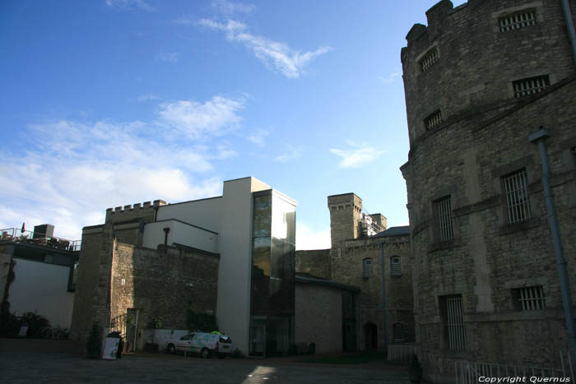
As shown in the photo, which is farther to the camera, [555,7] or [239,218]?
[239,218]

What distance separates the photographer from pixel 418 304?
645 inches

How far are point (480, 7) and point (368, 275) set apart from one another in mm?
26825

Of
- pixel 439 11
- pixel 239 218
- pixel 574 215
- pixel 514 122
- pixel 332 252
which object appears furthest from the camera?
pixel 332 252

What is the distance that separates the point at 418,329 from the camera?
16.0 meters

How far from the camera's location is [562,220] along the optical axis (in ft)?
36.1

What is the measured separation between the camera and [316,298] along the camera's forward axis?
31.3 meters

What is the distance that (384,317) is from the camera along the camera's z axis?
36.3 m

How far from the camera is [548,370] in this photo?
10750 mm

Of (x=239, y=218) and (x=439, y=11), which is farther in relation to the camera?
(x=239, y=218)

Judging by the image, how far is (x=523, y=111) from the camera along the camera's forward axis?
12.6m

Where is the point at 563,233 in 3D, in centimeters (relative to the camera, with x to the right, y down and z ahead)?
(699, 104, 1094)

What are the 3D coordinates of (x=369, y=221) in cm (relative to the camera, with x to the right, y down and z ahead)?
(868, 317, 4609)

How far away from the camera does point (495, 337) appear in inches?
487

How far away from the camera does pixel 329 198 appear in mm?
44781

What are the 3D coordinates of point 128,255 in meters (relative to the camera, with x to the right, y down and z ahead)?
(-8.16, 3.25, 22.06)

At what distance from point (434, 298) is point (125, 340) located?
14740 millimetres

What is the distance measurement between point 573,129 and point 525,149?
4.94 feet

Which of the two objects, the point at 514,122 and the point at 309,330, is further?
the point at 309,330

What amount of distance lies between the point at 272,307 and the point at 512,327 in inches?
620

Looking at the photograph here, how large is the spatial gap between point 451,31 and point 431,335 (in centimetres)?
1111

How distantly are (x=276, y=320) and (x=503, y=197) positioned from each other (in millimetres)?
16654

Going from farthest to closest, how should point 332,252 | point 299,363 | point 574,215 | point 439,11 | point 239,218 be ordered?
1. point 332,252
2. point 239,218
3. point 299,363
4. point 439,11
5. point 574,215
